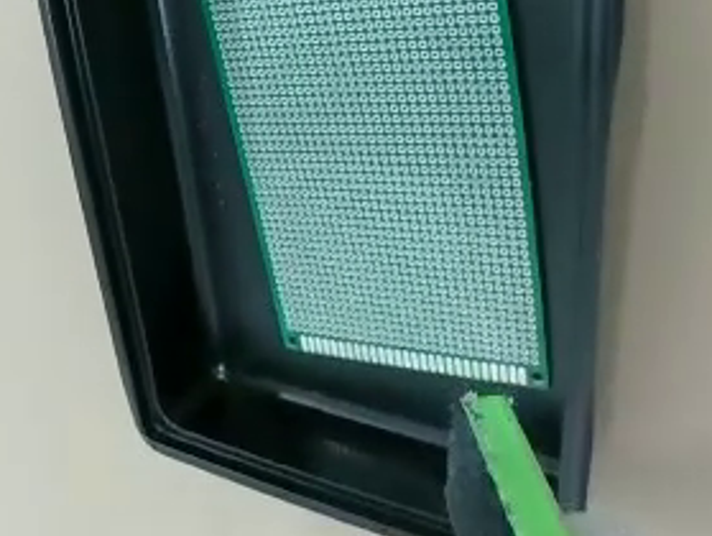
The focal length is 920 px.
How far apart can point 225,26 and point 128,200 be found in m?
0.053

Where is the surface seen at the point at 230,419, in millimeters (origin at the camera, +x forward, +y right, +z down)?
(273, -37, 46)

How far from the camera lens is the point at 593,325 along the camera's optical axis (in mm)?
188

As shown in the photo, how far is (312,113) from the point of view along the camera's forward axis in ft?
0.733

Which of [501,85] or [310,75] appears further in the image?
[310,75]

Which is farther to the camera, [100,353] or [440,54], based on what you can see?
[100,353]

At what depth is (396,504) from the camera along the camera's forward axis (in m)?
0.242

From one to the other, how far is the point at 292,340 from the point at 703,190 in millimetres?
126

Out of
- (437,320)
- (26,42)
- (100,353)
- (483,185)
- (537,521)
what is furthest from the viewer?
(100,353)

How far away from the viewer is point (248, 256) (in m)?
0.258

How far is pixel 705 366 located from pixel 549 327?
0.129 feet

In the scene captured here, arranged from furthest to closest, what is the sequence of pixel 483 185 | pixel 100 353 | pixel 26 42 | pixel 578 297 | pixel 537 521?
pixel 100 353, pixel 26 42, pixel 483 185, pixel 578 297, pixel 537 521

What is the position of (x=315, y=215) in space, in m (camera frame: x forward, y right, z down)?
(0.240, -0.010, -0.014)

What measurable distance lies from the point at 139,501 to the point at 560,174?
233mm

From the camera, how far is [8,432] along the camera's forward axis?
0.383 metres

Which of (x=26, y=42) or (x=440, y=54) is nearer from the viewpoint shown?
(x=440, y=54)

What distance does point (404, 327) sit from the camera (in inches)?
9.56

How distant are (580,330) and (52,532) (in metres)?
0.311

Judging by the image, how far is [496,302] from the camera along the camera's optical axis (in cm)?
22.5

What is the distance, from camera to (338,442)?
261 millimetres

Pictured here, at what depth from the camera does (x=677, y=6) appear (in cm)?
17.1

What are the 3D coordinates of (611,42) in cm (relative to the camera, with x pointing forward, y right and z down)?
(15.1, 4.4, -3.8)

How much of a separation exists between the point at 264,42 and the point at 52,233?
12.0cm
